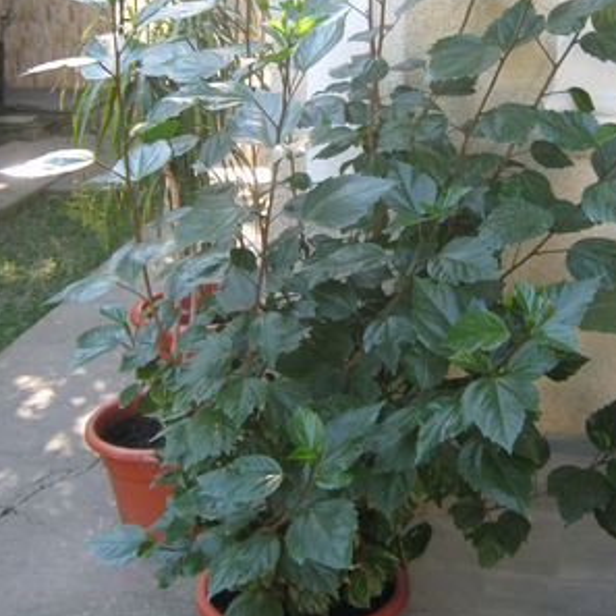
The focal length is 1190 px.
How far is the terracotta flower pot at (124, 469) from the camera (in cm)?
287.9
